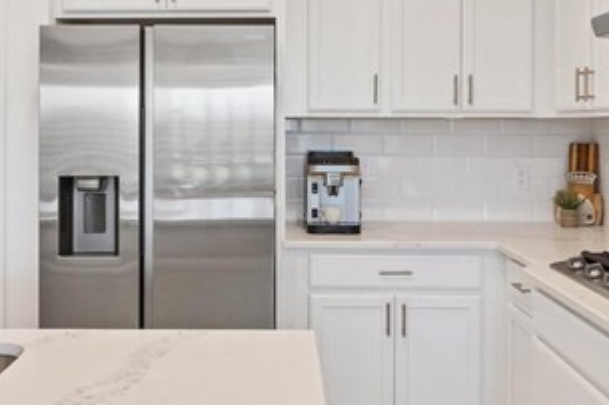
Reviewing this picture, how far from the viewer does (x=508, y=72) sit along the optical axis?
3226 mm

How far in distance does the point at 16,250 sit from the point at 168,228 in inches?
25.7

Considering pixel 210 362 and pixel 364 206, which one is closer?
pixel 210 362

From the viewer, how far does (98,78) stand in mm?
2643

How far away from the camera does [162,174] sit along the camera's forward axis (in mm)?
2695

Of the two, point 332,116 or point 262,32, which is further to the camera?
point 332,116

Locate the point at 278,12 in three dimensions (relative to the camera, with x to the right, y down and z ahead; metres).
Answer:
(-0.11, -0.77, 2.88)

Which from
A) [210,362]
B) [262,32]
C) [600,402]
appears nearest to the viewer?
[210,362]

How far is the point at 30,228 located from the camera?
9.37 ft

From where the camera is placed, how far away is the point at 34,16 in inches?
109

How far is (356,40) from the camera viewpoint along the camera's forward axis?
318 cm

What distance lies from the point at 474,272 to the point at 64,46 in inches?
72.8

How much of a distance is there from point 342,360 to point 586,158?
1.49 meters

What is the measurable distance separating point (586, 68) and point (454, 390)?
140cm

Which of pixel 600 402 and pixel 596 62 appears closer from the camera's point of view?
pixel 600 402

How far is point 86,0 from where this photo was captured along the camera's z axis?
9.34ft

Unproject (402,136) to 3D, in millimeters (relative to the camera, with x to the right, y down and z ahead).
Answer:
(472, -325, 3541)

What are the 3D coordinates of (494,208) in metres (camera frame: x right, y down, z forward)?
(0.91, 0.02, 3.59)

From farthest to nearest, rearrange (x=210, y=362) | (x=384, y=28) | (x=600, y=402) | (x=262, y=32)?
(x=384, y=28)
(x=262, y=32)
(x=600, y=402)
(x=210, y=362)

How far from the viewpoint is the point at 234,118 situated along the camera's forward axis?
2.70 meters

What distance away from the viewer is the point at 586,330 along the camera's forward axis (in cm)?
211

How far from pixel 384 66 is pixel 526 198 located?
3.27 ft

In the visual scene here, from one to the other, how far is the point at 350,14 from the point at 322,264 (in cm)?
110
